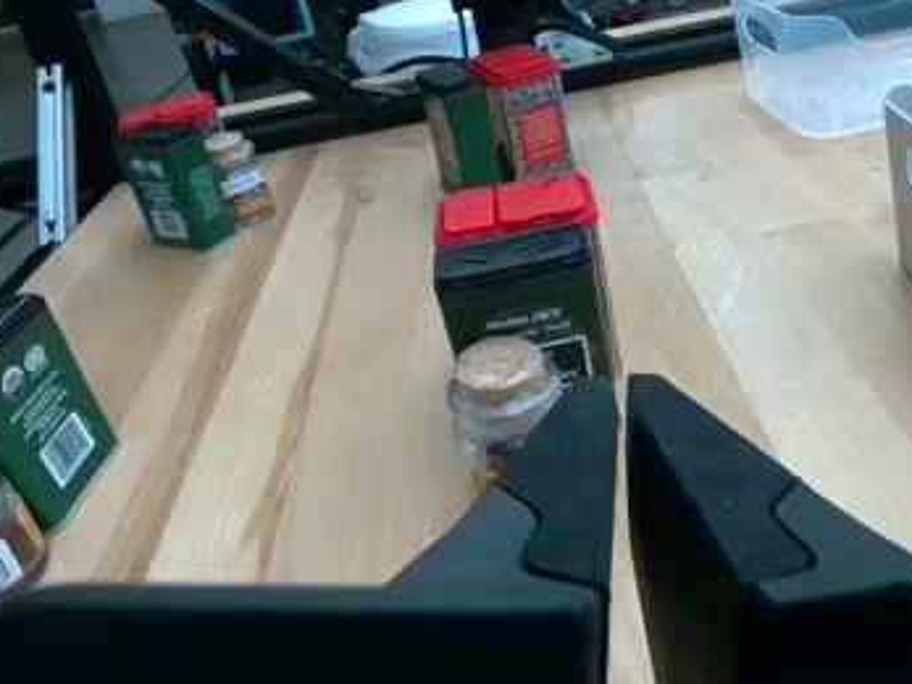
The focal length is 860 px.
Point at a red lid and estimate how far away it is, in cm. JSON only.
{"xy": [513, 67], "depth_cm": 53.0}
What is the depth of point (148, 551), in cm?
32.2
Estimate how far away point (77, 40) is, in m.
0.680
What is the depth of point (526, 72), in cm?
52.2
